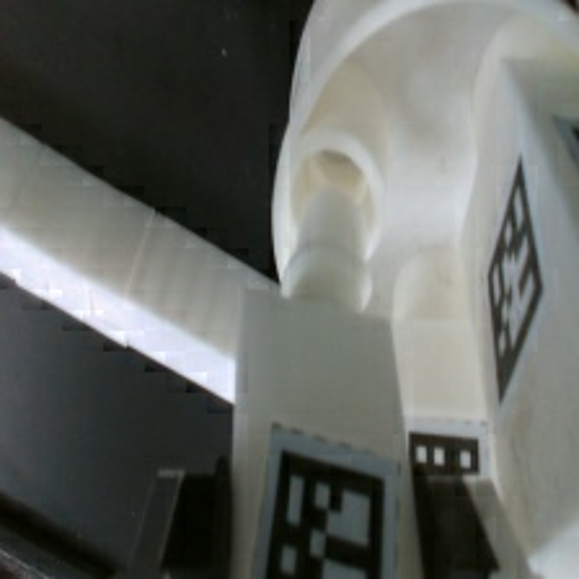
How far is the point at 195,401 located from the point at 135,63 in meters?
0.137

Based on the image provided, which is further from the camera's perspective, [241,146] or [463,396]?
[241,146]

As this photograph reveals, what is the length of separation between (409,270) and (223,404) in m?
0.137

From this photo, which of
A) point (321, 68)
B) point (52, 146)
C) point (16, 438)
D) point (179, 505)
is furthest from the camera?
point (16, 438)

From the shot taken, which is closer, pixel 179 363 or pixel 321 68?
pixel 321 68

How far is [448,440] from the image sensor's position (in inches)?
5.04

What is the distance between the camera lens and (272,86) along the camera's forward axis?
14.9 centimetres

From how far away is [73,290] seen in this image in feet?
0.570

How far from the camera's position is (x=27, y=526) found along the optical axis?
44.4cm

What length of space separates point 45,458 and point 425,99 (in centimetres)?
35.8

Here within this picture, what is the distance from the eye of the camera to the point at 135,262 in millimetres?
177

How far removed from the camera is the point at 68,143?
0.182 m

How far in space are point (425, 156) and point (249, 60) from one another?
0.211 feet

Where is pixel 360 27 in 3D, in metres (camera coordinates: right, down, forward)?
(0.018, -0.038, 0.108)

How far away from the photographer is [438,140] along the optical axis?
137 mm

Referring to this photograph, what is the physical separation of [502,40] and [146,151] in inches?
5.35

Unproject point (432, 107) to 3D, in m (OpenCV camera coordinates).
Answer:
(0.045, -0.032, 0.132)

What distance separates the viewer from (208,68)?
151 mm

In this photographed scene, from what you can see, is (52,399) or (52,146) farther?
(52,399)

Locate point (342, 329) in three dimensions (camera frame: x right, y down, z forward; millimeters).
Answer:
(10, 5, 86)

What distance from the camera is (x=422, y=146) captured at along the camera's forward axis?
0.138 metres

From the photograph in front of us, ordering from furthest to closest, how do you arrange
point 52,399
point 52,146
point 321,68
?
1. point 52,399
2. point 52,146
3. point 321,68
